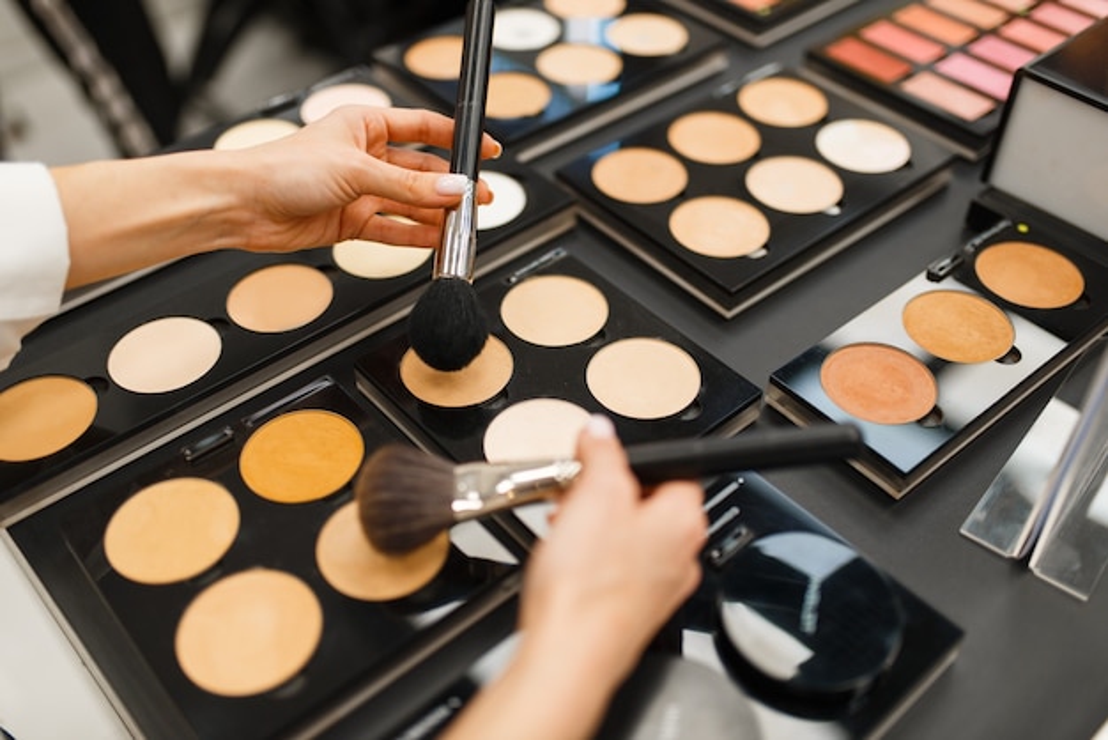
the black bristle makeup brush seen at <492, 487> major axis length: 18.3cm
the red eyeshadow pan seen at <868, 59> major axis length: 4.5cm
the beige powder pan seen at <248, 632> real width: 5.7cm
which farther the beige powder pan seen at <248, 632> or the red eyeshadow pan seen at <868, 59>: the red eyeshadow pan
